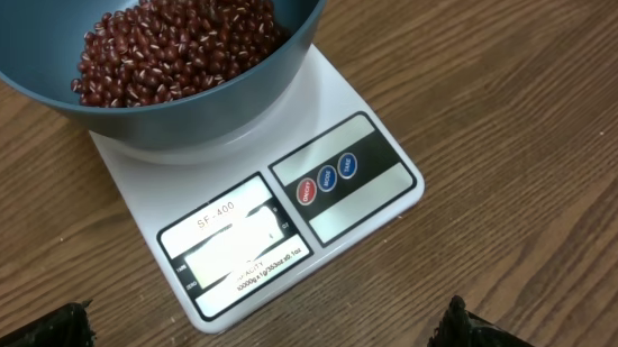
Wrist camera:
> Can you estimate how far the scale seen at (254, 202) is from the bowl seen at (27, 27)?
14.9 centimetres
> I want to know how far the scale is from the camera.
20.5 centimetres
> How wide is the display seen at (235, 244), so I know how far to open the claw?
6.8 centimetres
> Report the depth value at the display seen at (235, 244).
19.8 centimetres
> What distance separates the bowl from the camera?
18.7 centimetres
